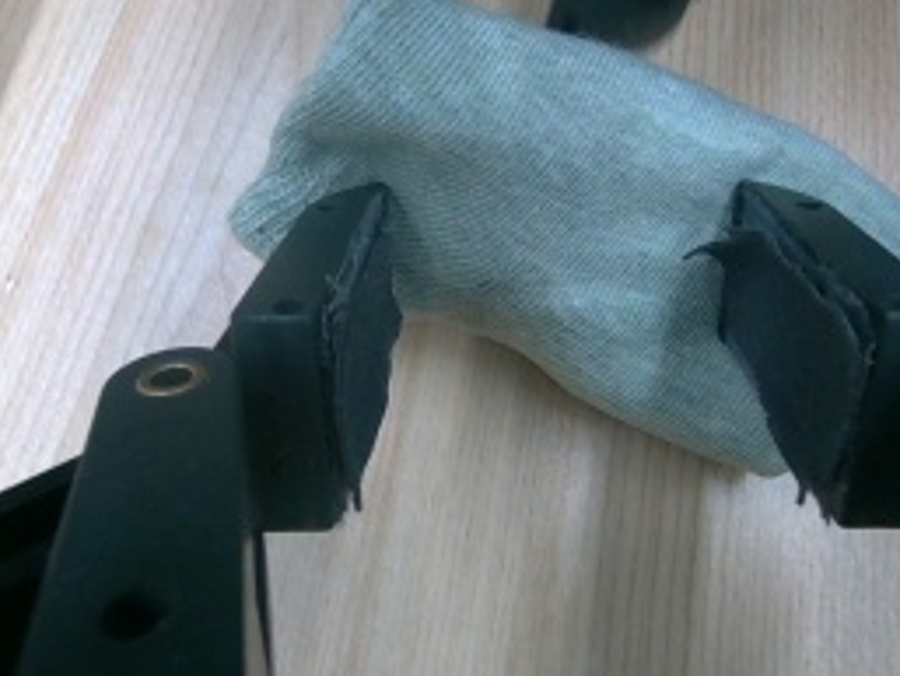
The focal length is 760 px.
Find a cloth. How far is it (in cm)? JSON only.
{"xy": [562, 159], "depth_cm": 9.0}
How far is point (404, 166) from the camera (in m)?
0.09
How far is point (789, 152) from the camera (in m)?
0.10
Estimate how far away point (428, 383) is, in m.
0.13
